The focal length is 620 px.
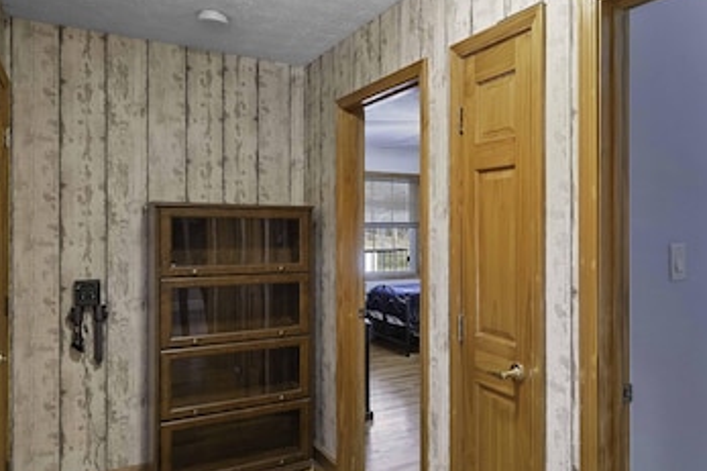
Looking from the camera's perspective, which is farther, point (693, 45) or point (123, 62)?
point (123, 62)

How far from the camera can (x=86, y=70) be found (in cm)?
359

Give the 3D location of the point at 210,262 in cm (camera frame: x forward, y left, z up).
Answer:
(353, 74, -16)

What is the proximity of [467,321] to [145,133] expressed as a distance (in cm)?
227

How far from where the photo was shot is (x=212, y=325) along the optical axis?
3514 mm

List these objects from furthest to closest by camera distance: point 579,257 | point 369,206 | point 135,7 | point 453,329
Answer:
point 369,206, point 135,7, point 453,329, point 579,257

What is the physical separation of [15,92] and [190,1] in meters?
1.07

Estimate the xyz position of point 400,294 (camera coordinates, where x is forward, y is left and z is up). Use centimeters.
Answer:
(734, -57, -71)

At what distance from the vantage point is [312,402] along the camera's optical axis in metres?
3.66

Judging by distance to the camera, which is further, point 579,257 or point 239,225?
point 239,225

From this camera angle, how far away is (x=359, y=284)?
3.51 metres

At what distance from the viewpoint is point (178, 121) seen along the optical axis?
3764 mm

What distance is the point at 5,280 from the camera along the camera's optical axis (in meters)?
3.25

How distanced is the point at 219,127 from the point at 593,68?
2.60m

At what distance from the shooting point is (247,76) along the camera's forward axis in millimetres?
3932

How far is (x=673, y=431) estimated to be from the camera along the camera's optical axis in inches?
72.7

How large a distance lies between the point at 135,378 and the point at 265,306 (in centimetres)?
81

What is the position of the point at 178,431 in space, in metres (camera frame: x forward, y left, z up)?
(3.36, 0.90, -1.04)

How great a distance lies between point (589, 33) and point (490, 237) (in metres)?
0.72

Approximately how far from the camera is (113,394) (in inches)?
140

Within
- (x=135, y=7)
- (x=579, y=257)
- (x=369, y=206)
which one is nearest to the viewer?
(x=579, y=257)

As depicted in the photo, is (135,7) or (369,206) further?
(369,206)

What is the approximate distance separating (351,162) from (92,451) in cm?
208
